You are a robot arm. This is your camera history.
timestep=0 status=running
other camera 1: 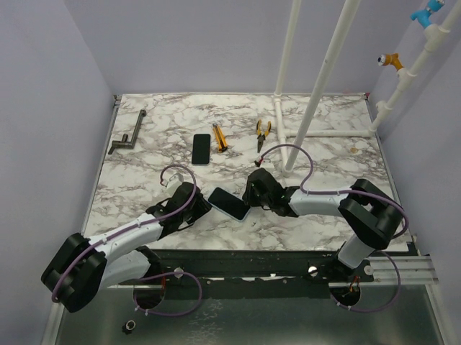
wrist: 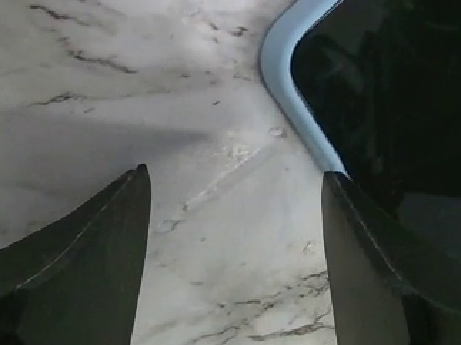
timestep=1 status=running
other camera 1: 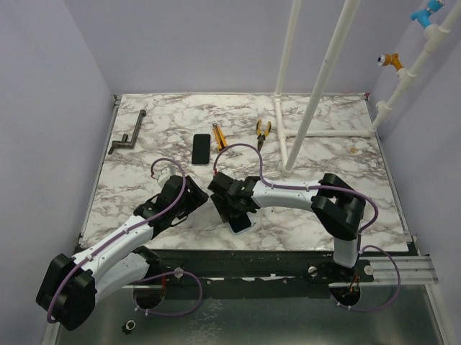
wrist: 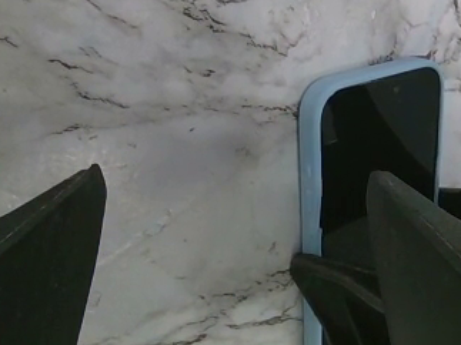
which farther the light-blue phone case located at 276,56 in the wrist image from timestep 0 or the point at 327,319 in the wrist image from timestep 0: the point at 327,319 in the wrist image from timestep 0
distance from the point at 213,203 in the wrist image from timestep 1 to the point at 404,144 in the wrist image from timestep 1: 0.092m
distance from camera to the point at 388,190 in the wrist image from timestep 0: 0.189m
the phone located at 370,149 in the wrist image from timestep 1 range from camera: 0.235m
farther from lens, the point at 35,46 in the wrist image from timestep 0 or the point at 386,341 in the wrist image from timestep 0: the point at 35,46 in the wrist image from timestep 0
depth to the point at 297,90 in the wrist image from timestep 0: 0.154m
